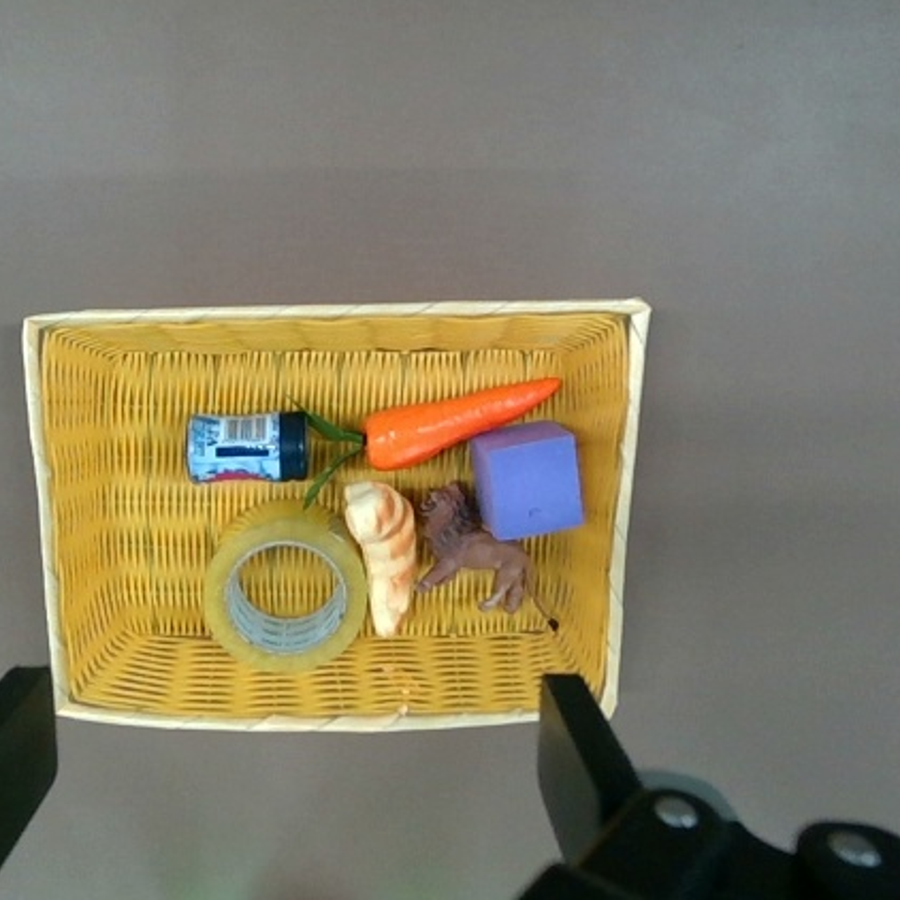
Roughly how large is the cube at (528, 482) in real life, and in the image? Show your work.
Actual size ~ 7.3 cm
Edge pixels: (519, 424), (536, 534)
Size in pixels = sqrt((536 - 519)**2 + (534 - 424)**2) = 111 px
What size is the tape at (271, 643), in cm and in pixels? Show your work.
Actual size ~ 11.7 cm
Edge pixels: (285, 500), (285, 670)
Size in pixels = 670 - 500 = 170 px
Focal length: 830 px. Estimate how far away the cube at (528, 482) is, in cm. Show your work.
Distance from the camera = focal length * actual size / size in pixels = 830 * 7.3 / 111 = 54.6 cm
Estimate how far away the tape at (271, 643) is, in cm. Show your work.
Distance from the camera = focal length * actual size / size in pixels = 830 * 11.7 / 170 = 57.1 cm
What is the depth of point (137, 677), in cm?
57.6
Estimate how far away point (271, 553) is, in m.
0.602
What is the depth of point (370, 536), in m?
0.520
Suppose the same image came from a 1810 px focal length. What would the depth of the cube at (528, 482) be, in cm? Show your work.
Distance from the camera = focal length * actual size / size in pixels = 1810 * 7.3 / 111 = 119.0 cm
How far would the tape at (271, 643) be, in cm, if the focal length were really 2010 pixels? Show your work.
Distance from the camera = focal length * actual size / size in pixels = 2010 * 11.7 / 170 = 138.3 cm
